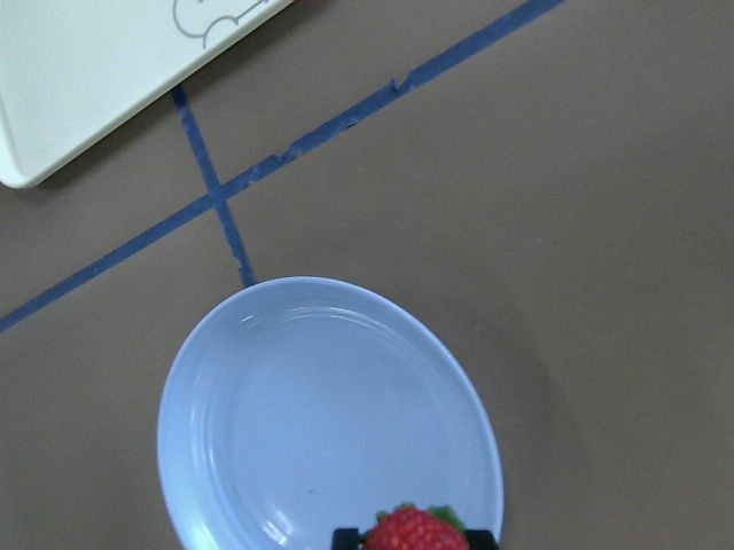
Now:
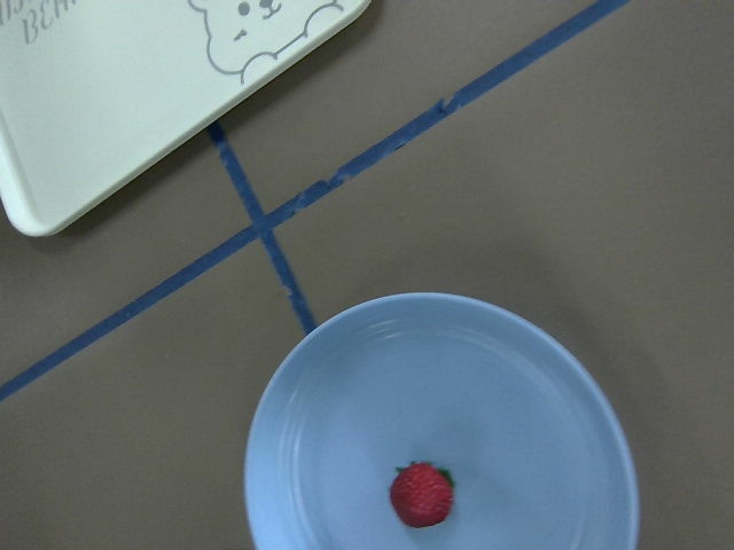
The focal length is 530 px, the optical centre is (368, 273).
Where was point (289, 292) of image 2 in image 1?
[239, 265]
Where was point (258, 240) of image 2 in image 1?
[213, 209]
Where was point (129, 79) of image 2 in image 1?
[101, 35]
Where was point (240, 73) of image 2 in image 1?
[202, 37]
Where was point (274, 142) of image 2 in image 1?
[232, 111]
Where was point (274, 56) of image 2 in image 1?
[235, 21]
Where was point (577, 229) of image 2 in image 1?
[516, 228]
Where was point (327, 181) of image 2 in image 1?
[279, 156]
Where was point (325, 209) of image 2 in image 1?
[276, 184]
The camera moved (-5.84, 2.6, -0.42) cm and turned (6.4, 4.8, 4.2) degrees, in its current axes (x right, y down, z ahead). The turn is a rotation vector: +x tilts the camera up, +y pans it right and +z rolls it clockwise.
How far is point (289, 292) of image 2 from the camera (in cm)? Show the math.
Same point in image 1: (239, 265)
Lens distortion: small
With the camera's turn undone = (239, 265) rotated by (-6.4, -4.8, -4.2) degrees = (192, 336)
Parallax in x = 192 − 289 = -97 px
Pixels from centre = 192 − 368 = -176 px
Depth = (focal length × move right − pixels from centre × move ahead) / parallax = (530 × (-5.84) − (-176) × (-0.42)) / (-97) = (-3095.2 − 73.92) / (-97) = -3169.12 / (-97) = 32.7 cm
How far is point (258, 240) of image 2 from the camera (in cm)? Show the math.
Same point in image 1: (213, 209)
Lens distortion: small
With the camera's turn undone = (213, 209) rotated by (-6.4, -4.8, -4.2) degrees = (162, 281)
Parallax in x = 162 − 258 = -96 px
Pixels from centre = 162 − 368 = -206 px
Depth = (focal length × move right − pixels from centre × move ahead) / parallax = (530 × (-5.84) − (-206) × (-0.42)) / (-96) = (-3095.2 − 86.52) / (-96) = -3181.72 / (-96) = 33.1 cm
